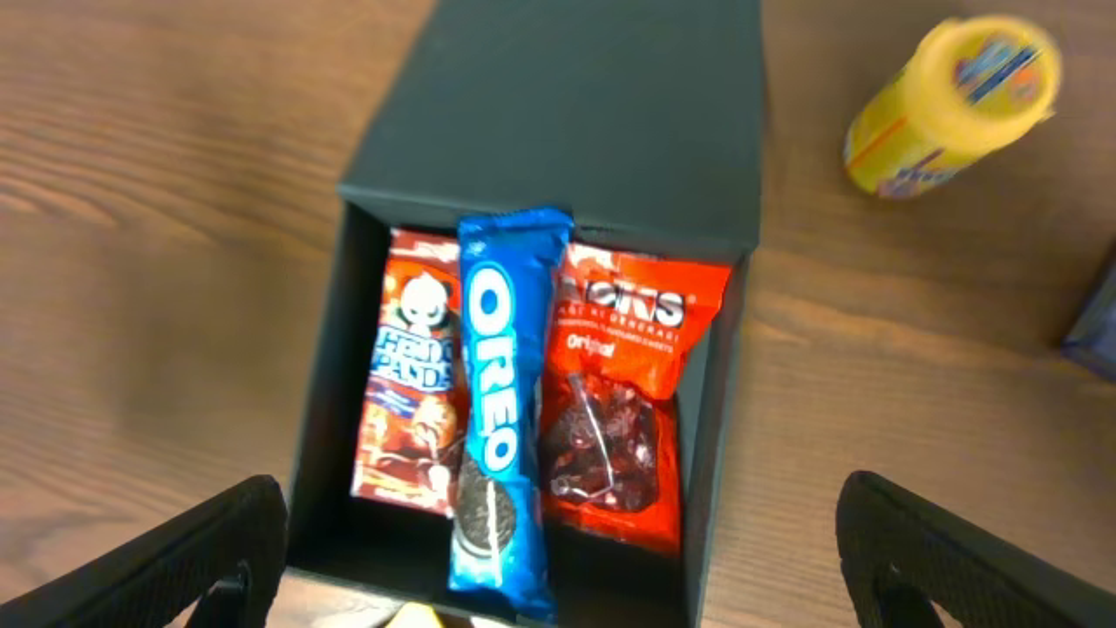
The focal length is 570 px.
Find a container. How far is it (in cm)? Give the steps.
Pixel: (966, 98)
Edges: (917, 50), (980, 158)
Size in pixels = sqrt((980 - 917)^2 + (158 - 50)^2) = 125 px
True size: about 5.5 cm
Depth = focal length * true size / size in pixels = 570 * 5.5 / 125 = 25.1 cm
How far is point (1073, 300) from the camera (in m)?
0.30
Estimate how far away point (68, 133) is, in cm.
38.3
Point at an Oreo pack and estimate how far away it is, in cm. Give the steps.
Pixel: (513, 243)
Edges: (496, 591), (516, 213)
Size in pixels = sqrt((516 - 496)^2 + (591 - 213)^2) = 379 px
True size: about 16.7 cm
Depth = focal length * true size / size in pixels = 570 * 16.7 / 379 = 25.1 cm
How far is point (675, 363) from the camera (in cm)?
28.8
